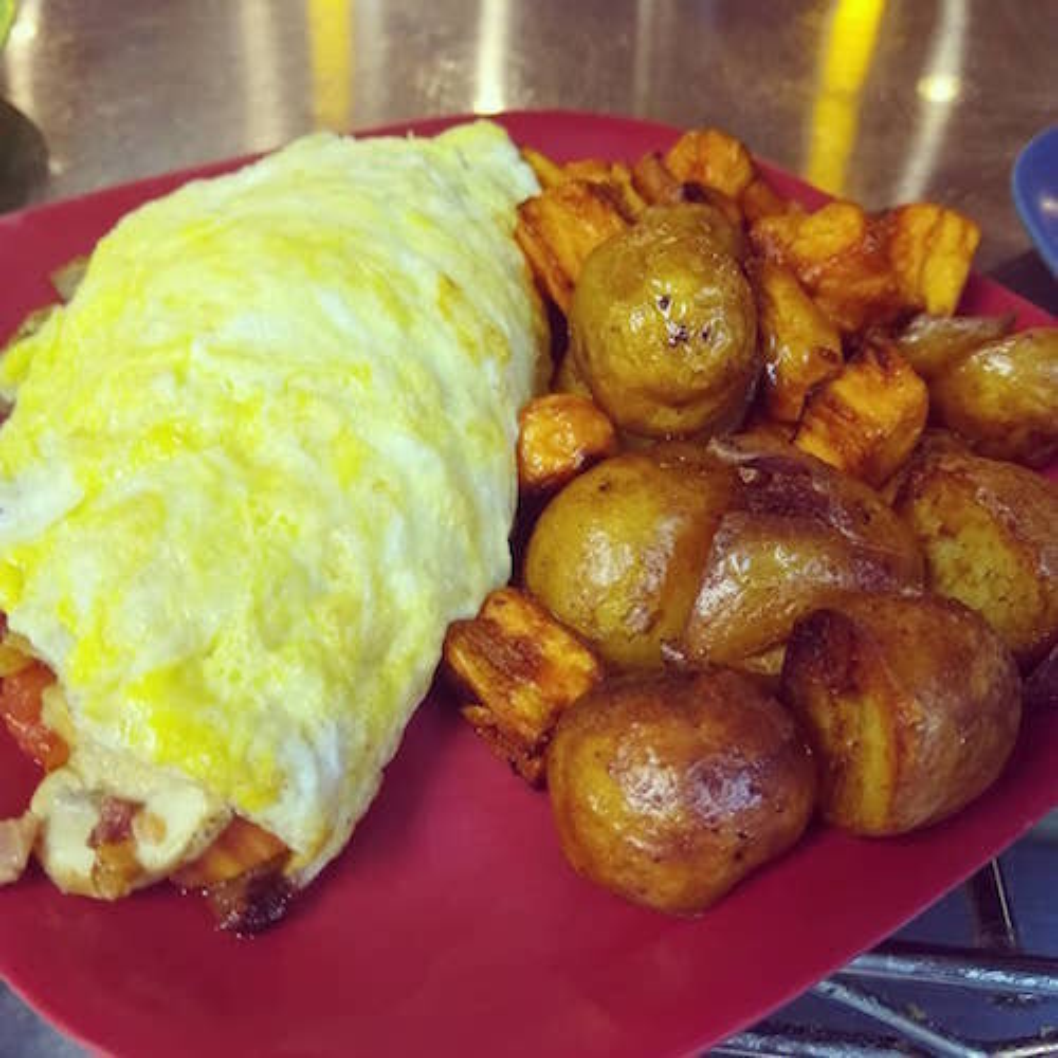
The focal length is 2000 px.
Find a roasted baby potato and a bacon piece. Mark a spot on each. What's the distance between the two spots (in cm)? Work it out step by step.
Roasted baby potato: at (678, 786), depth ~ 32.7 cm
Bacon piece: at (242, 877), depth ~ 33.4 cm
Difference in the image plane ~ 7.4 cm
Depth difference = 33.4 - 32.7 = 0.7 cm
Straight-line distance = sqrt(difference in the image plane**2 + depth difference**2) = sqrt(7.4**2 + 0.7**2) = 7.4 cm
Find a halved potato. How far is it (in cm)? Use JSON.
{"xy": [790, 551], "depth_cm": 35.6}
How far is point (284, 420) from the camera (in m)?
0.35
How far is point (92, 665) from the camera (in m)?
0.32
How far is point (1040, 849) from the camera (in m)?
0.40
